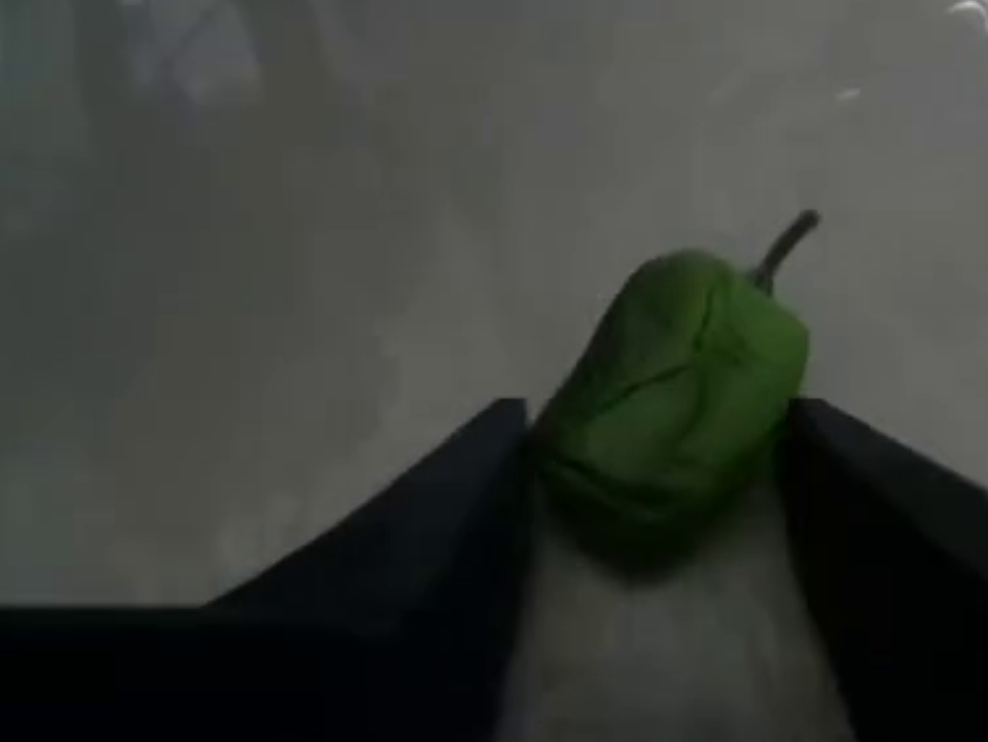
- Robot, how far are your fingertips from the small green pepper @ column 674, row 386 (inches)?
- Around 0.6 inches, I'd say.
